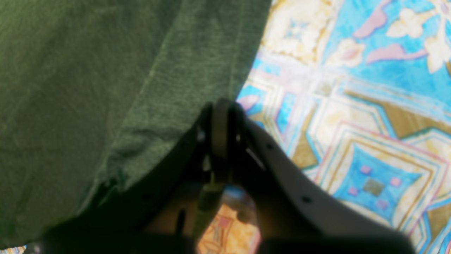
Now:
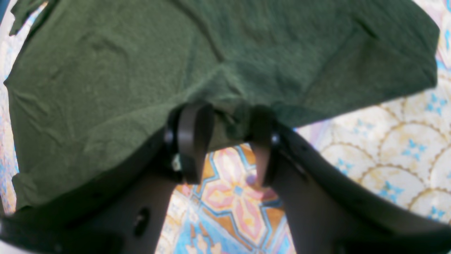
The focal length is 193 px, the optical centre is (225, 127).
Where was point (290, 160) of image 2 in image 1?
on the gripper
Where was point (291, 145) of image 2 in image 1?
on the gripper
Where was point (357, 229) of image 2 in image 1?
on the gripper
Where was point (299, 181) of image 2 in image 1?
on the gripper
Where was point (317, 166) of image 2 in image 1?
on the gripper
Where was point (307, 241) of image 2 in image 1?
on the gripper
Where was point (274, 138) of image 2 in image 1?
on the gripper
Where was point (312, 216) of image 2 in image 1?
on the gripper
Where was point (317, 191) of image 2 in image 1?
on the gripper
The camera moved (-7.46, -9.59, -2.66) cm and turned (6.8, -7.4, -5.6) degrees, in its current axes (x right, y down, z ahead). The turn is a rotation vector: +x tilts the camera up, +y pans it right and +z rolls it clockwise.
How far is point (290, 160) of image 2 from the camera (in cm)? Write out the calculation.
Match in image 1: it moves with the camera, so can't triangulate
Estimated depth: about 7.6 cm
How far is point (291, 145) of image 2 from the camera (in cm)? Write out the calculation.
Match in image 1: it moves with the camera, so can't triangulate
Estimated depth: about 8.0 cm
